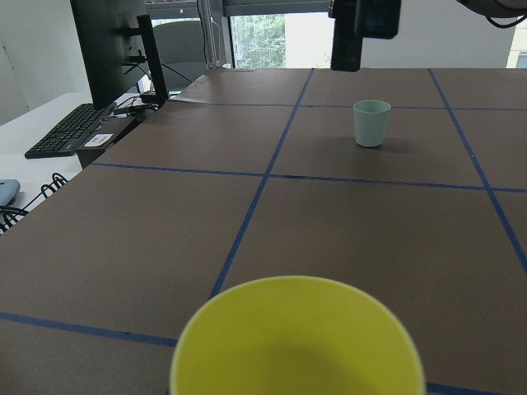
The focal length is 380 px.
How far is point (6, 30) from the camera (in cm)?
197.1
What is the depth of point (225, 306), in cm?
15.4
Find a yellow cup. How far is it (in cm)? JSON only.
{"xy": [290, 335], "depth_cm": 16.2}
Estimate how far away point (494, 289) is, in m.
0.48
